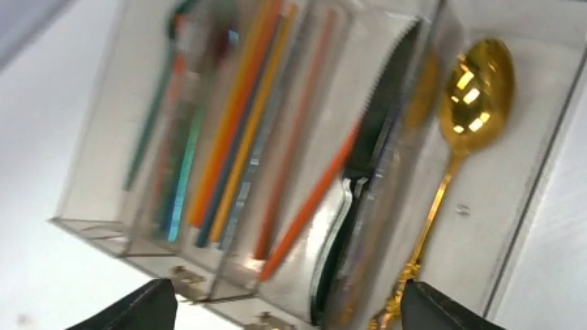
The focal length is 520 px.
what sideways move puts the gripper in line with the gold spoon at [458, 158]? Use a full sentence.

Laterally, the gold spoon at [458, 158] lies away from the gripper tips by 4.2in to the right.

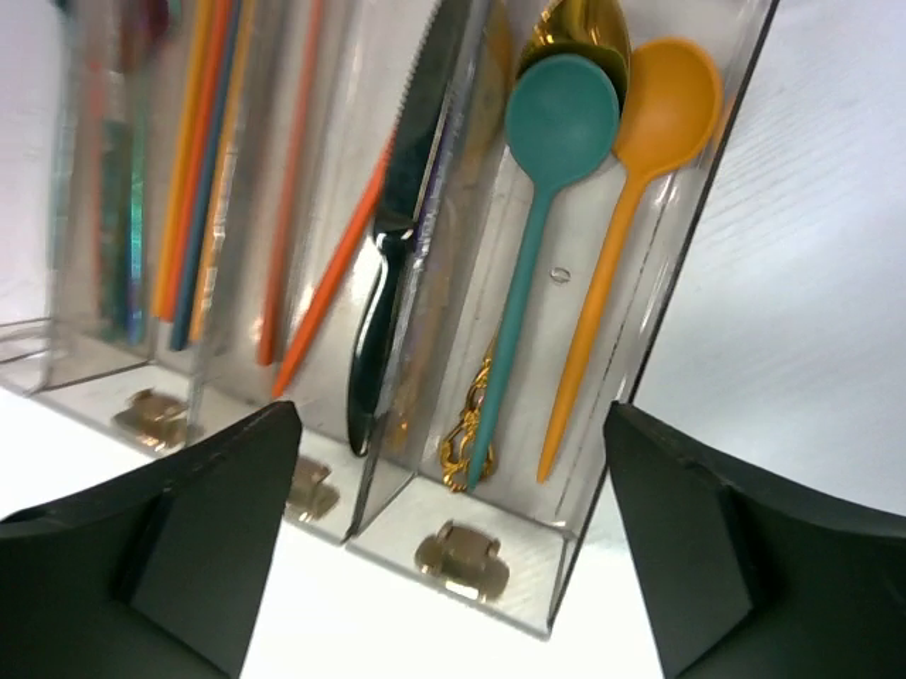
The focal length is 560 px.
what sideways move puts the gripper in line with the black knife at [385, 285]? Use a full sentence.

Laterally, the black knife at [385, 285] lies away from the gripper tips by 1.1in to the left.

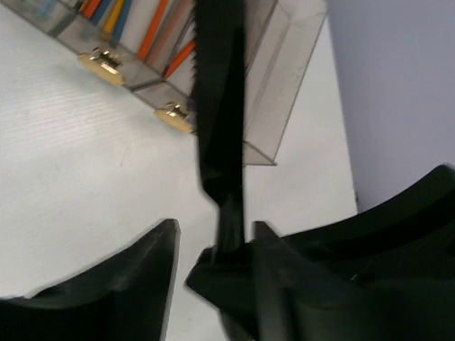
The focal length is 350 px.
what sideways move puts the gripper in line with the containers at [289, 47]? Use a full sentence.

Laterally, the containers at [289, 47] lies away from the gripper tips by 3.4in to the right.

